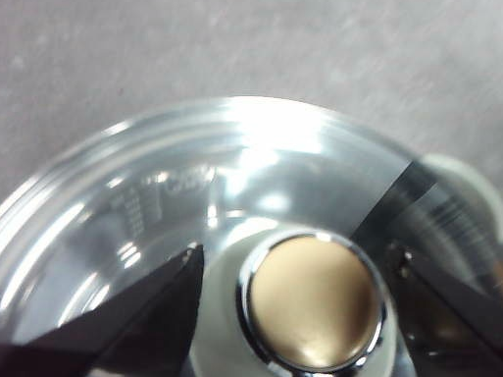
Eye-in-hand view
Would a hand coming straight in from the right edge of the frame pass the green knob near <313, 300>'s horizontal position before reaching the lid near <171, 188>'s? Return JSON.
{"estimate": "yes"}
Seen from behind a backlit sign showing this photo, does the green knob near <313, 300> appear to the left or right of the lid near <171, 188>? Return JSON.
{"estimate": "left"}
